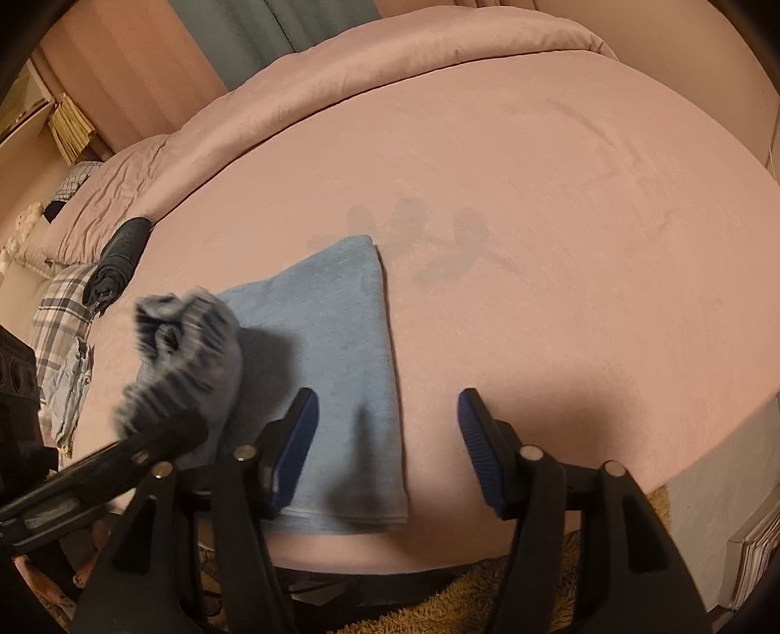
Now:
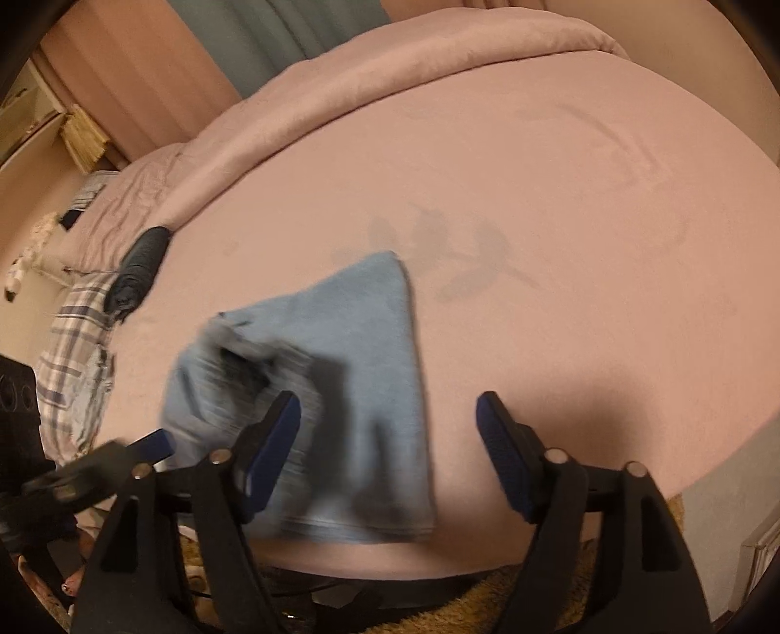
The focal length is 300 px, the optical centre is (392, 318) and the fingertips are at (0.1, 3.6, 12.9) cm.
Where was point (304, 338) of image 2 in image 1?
[277, 321]
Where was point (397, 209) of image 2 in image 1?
[376, 196]
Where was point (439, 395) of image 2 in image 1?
[413, 378]
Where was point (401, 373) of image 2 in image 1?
[374, 355]
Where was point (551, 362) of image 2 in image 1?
[528, 348]
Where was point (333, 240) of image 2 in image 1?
[312, 227]
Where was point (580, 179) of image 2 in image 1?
[563, 171]
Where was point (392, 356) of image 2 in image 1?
[365, 338]
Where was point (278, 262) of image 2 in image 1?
[257, 249]
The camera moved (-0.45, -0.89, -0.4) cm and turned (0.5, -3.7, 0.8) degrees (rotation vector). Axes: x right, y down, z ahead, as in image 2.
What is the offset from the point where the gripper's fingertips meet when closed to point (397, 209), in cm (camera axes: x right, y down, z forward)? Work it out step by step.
Match in image 1: (376, 196)
Lens distortion: too large to triangulate
Depth by eye ≈ 26.6 cm
Right of the camera ≈ 0.4 cm
Down from the camera ≈ -10.1 cm
From the fingertips = (right, down, depth) - fingertips = (0.4, -10.1, 26.6) - (0.1, 3.6, 12.9) = (0.3, -13.7, 13.7) cm
Is that point where the fingertips would close? no
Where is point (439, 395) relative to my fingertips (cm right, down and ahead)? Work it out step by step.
Match in image 1: (413, 378)
Lens distortion: too large to triangulate
Depth by eye ≈ 16.5 cm
Right of the camera ≈ 2.7 cm
Down from the camera ≈ 4.4 cm
From the fingertips = (right, down, depth) - fingertips = (2.7, 4.4, 16.5) - (0.1, 3.6, 12.9) = (2.6, 0.8, 3.6) cm
Is that point where the fingertips would close? no
